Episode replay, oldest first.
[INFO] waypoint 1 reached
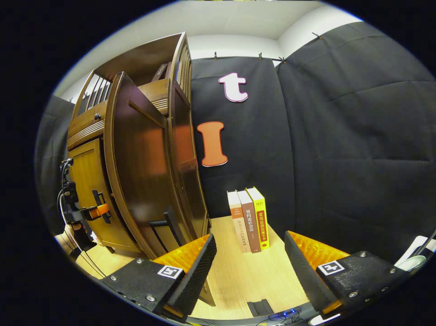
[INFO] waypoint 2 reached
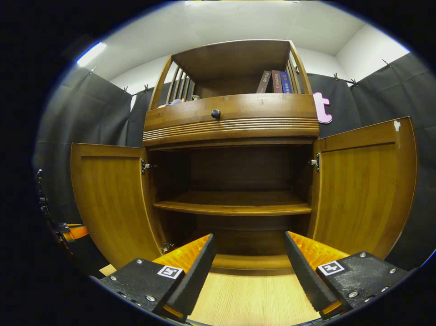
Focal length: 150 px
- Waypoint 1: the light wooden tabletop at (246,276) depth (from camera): 35.5 centimeters
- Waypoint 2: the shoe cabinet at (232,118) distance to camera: 37.5 centimeters
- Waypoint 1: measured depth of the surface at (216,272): 40.7 centimeters
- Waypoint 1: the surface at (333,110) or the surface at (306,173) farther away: the surface at (306,173)
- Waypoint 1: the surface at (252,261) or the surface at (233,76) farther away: the surface at (233,76)
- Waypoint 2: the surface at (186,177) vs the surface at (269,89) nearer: the surface at (269,89)
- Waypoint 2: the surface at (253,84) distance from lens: 77.0 centimeters
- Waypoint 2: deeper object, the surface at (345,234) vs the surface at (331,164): the surface at (331,164)
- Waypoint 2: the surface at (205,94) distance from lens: 86.0 centimeters
